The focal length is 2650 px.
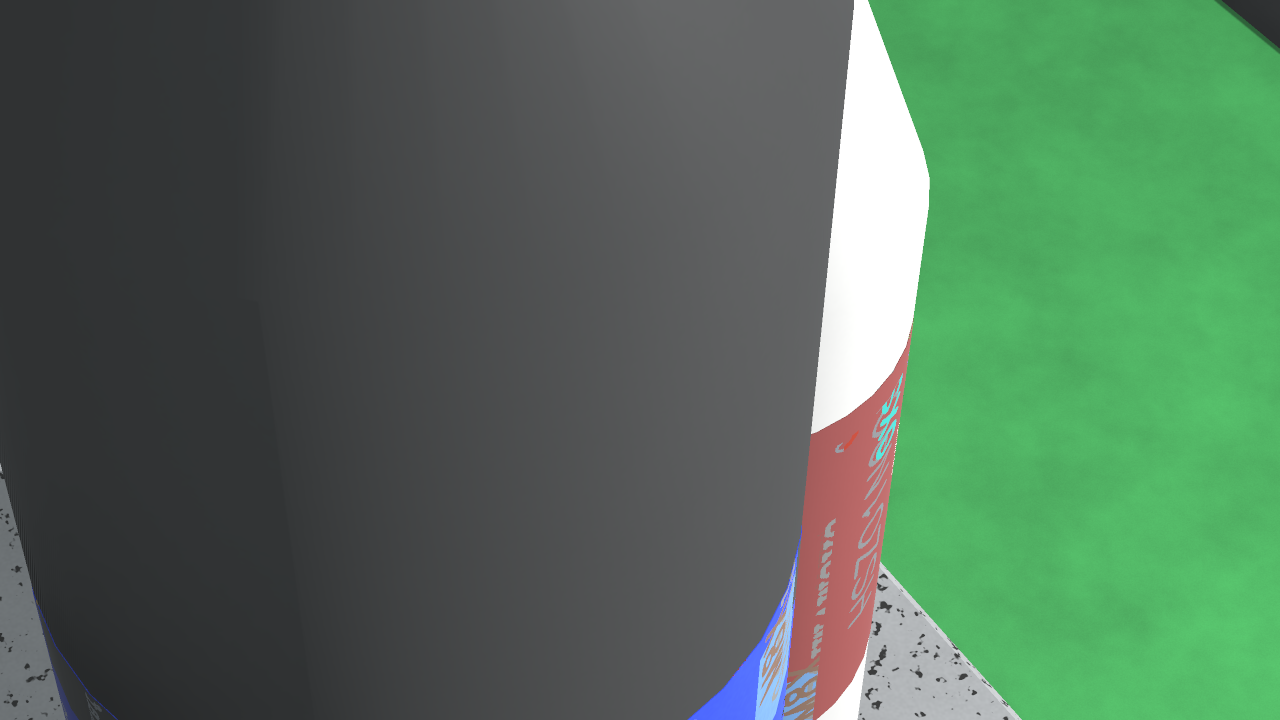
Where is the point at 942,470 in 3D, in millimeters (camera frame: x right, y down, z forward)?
(175, 64, 1532)

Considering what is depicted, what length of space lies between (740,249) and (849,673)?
0.199 m

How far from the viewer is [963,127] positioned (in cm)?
172.3

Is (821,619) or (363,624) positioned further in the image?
(821,619)

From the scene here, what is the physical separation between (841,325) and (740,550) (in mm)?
83

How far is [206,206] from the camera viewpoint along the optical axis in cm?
21.3

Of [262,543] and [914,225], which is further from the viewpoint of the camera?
[914,225]

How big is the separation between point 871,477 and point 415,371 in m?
0.169

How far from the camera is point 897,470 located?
153.1 centimetres

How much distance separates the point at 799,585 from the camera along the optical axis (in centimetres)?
38.6

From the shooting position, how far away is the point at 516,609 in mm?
249

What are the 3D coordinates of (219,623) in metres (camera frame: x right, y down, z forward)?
(-0.040, 0.025, 0.252)

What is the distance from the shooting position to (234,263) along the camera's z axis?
0.703 feet

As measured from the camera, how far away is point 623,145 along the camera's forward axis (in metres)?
0.217

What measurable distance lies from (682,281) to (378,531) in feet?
0.119

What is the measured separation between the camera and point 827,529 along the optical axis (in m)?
0.380

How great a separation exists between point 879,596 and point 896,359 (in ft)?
0.411

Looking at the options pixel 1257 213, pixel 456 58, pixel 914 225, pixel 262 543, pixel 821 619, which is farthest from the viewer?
pixel 1257 213

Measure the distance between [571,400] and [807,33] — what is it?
0.038 meters

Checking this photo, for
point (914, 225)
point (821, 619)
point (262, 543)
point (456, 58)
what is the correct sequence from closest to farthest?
point (456, 58)
point (262, 543)
point (914, 225)
point (821, 619)

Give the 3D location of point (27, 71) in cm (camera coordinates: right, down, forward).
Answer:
(-5.0, -2.4, 21.7)

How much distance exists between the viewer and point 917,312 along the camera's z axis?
63.54 inches
